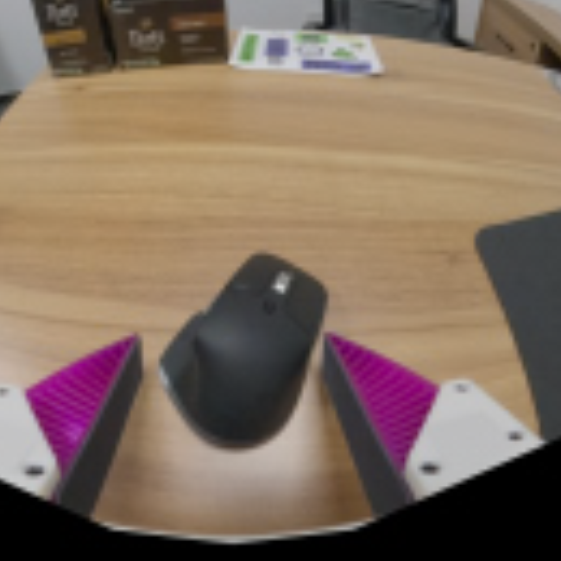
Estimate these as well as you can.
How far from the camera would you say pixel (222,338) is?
7.3in
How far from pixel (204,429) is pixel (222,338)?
2.0in
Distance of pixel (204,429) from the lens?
7.3in
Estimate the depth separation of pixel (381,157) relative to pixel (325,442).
5.0in
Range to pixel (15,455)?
2.7in
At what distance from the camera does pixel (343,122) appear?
14.1in
